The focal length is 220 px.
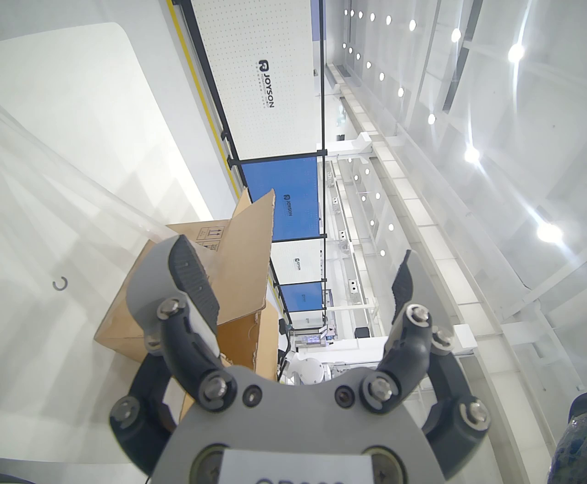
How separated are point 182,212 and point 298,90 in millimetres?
2165

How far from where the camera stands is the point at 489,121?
3533 mm

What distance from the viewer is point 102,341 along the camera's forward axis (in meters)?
0.296

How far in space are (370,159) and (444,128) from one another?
8.603 feet

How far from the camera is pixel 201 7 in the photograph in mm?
1628

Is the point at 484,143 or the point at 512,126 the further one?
the point at 484,143

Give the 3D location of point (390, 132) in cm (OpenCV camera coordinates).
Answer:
(267.6, -324.1, 638.6)

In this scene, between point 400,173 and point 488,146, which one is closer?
point 488,146

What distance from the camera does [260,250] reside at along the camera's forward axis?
31.3 centimetres

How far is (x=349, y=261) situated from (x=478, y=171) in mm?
3888

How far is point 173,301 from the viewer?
7.9cm

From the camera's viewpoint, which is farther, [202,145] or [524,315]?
[524,315]

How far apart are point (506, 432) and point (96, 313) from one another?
573.5cm

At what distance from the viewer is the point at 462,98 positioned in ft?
13.117

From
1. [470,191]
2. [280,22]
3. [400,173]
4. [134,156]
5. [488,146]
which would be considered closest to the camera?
[134,156]

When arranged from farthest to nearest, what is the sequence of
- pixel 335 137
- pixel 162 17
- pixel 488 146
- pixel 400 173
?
pixel 335 137
pixel 400 173
pixel 488 146
pixel 162 17

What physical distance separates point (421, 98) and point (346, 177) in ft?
10.562

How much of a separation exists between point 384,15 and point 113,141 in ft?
27.990

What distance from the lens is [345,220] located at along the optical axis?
22.955 ft

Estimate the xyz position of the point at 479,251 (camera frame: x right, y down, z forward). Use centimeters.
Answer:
(348.7, 19.3, 410.4)

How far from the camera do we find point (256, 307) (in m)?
0.259

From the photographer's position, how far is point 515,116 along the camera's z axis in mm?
3066

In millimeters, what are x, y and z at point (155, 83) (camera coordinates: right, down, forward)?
(-971, -1065, 1395)
